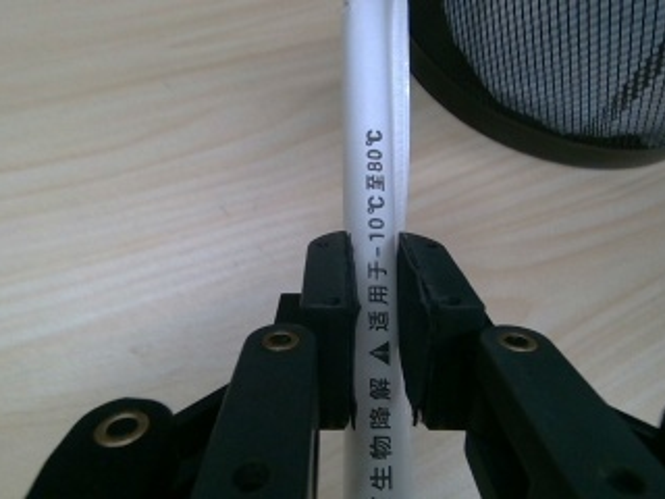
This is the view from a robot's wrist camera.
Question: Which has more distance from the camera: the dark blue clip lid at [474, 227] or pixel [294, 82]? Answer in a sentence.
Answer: No dark blue clip lid in view, so I can't say.

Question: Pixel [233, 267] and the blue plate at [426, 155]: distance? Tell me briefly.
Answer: I don't see any blue plate in this image.

Question: what is distance between the white plastic tube at [373, 156] and pixel [420, 333]
Tell me briefly.
Answer: About 1.7 in apart.

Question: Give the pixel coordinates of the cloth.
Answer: No cloth in view, so I can't say.

